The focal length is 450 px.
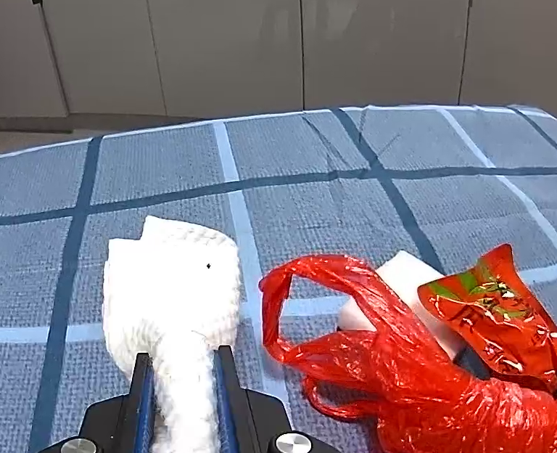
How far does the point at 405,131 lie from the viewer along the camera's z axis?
1.199 ft

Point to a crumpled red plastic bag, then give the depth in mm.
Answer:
(421, 398), 143 mm

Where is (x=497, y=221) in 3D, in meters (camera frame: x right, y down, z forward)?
(0.150, -0.005, 0.279)

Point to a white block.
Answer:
(393, 276)

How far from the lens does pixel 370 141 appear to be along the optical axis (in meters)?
0.349

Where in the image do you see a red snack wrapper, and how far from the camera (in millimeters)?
(502, 320), 174 millimeters

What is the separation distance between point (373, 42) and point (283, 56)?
0.245 meters

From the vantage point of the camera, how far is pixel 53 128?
147.5 cm

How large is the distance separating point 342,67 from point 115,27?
2.183 ft

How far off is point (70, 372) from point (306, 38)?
1.086 metres

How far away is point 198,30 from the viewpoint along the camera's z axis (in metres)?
1.146

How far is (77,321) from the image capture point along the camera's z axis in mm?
212

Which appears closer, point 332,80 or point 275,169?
point 275,169

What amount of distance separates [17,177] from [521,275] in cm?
37.4

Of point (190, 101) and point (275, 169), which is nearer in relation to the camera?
point (275, 169)

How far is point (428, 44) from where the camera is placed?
1.033m

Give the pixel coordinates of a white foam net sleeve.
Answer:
(172, 276)

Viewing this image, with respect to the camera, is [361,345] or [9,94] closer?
[361,345]

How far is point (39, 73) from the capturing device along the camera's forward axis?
1.330 meters

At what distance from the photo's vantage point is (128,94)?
1.327 m

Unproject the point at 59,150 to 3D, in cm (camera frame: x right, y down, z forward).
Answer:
(-18.6, -6.8, 35.3)
